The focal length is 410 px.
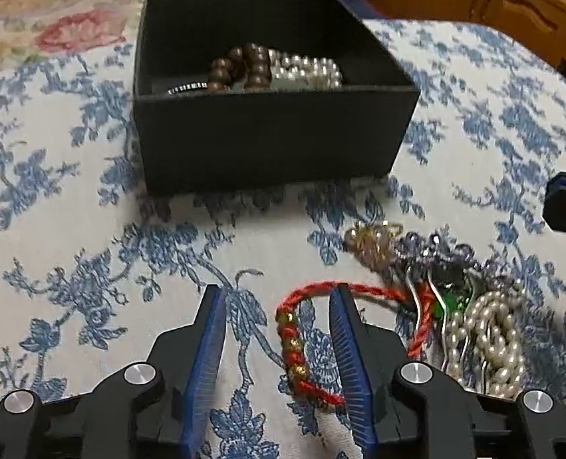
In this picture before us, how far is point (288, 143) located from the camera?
182mm

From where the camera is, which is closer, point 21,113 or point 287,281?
point 287,281

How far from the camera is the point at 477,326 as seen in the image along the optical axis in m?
0.15

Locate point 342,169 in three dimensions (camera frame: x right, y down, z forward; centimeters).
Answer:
(3.0, -3.0, 20.4)

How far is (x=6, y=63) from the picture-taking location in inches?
29.20

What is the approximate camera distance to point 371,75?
0.21 m

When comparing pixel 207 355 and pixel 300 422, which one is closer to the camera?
pixel 207 355

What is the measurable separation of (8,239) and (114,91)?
0.13m

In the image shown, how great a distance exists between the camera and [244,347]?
5.88 inches

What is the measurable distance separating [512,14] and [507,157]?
129.8 centimetres

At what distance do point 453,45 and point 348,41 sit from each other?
0.622 feet

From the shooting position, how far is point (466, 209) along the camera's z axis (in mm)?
209

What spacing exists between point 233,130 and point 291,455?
129 mm

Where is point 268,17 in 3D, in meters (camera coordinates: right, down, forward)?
(-0.010, -0.142, 0.248)

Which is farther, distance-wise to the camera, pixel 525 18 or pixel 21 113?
pixel 525 18

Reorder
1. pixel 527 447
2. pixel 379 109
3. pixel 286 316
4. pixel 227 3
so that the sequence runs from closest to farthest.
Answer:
pixel 527 447, pixel 286 316, pixel 379 109, pixel 227 3

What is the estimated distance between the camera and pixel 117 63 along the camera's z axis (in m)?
0.26

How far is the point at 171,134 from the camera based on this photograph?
0.530 ft

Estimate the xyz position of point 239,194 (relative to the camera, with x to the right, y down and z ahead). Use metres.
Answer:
(-0.021, -0.017, 0.197)

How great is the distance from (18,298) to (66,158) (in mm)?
87

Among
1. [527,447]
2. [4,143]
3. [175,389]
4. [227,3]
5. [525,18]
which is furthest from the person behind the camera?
[525,18]

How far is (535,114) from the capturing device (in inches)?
11.50

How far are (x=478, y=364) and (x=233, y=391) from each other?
0.10m
